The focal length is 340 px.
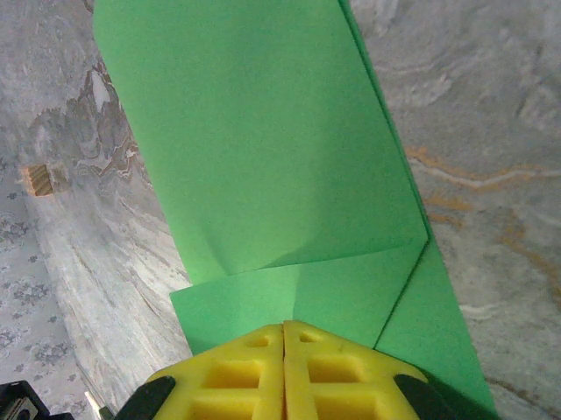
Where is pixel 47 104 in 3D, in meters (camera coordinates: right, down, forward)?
(-0.171, -0.078, 0.248)

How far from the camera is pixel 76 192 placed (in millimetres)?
251

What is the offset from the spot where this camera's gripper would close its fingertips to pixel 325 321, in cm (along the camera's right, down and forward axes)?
(1.0, -0.8, -1.0)

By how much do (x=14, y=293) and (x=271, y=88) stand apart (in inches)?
27.33

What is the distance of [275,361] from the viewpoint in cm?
7.0

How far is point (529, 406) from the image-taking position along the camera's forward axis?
0.053 meters

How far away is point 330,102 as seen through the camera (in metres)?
0.066

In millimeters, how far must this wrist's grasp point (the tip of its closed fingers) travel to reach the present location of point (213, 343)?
49

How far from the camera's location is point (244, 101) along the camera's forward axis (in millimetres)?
86

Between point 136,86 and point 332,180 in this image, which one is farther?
point 136,86

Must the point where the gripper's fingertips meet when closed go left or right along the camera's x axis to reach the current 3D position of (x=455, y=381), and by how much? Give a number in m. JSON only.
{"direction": "right", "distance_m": 0.030}

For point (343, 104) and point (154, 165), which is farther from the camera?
point (154, 165)

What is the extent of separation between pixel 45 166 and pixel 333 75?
35.3 centimetres

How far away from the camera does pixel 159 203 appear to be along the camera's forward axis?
140mm

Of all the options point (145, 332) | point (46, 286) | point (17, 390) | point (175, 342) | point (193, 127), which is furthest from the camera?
point (46, 286)

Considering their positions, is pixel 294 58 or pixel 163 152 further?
pixel 163 152

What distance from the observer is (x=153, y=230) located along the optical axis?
153mm

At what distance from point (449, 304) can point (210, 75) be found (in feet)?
0.262

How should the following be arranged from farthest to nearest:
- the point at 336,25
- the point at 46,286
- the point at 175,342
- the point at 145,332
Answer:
the point at 46,286 > the point at 145,332 > the point at 175,342 > the point at 336,25

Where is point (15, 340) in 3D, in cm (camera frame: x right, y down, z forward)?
(-45.2, 22.2, 57.5)

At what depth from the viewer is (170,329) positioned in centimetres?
17.3

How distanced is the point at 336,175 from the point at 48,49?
22.5cm

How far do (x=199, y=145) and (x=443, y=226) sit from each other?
76 millimetres

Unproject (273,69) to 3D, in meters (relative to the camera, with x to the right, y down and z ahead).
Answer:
(-0.002, -0.031, 0.075)

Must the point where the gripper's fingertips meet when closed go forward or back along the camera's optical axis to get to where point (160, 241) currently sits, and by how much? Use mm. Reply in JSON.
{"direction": "forward", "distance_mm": 57}

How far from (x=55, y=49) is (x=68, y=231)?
0.601 feet

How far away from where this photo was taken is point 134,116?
136 mm
